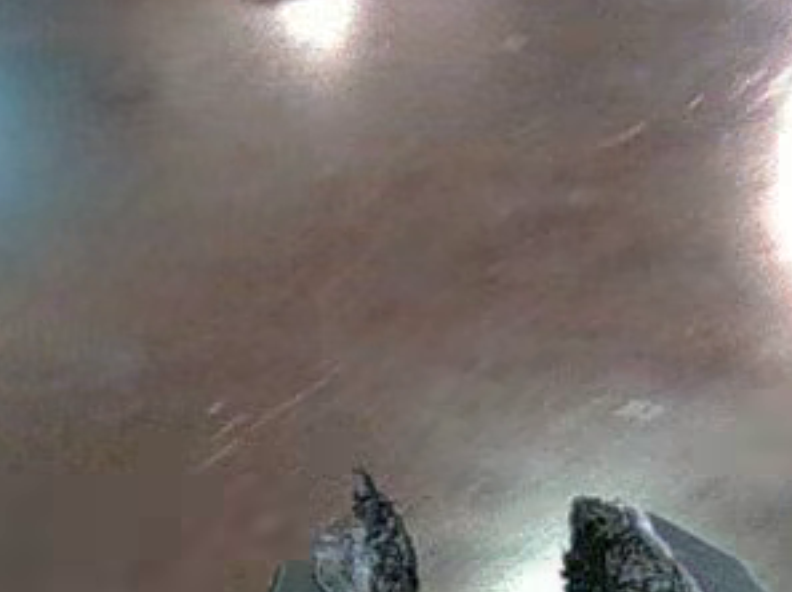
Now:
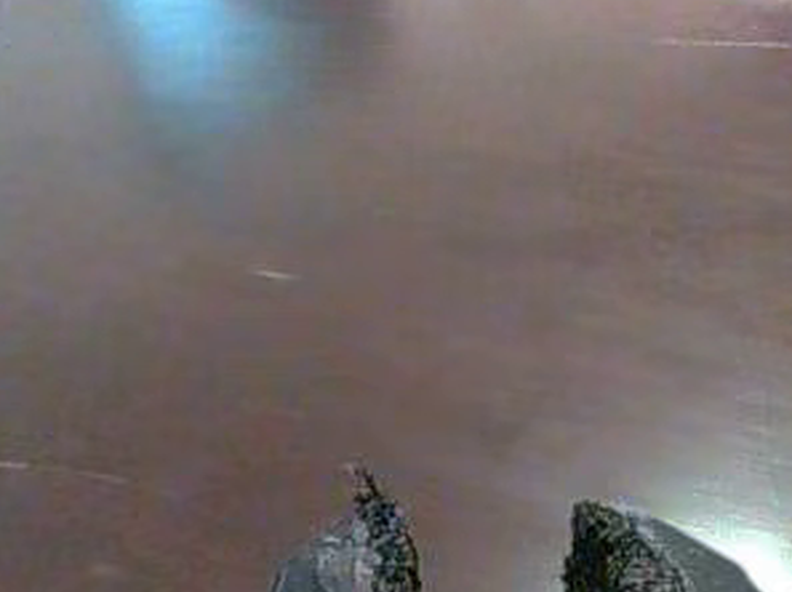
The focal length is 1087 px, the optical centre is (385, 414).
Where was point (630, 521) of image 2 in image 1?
on the gripper
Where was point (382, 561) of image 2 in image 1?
on the gripper
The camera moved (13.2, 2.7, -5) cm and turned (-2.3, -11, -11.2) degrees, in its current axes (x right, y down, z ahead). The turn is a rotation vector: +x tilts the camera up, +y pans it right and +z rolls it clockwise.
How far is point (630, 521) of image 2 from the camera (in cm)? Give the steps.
Same point in image 1: it moves with the camera, so can't triangulate
Depth: about 8.9 cm
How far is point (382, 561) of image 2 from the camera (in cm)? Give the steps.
Same point in image 1: it moves with the camera, so can't triangulate
Depth: about 8.5 cm
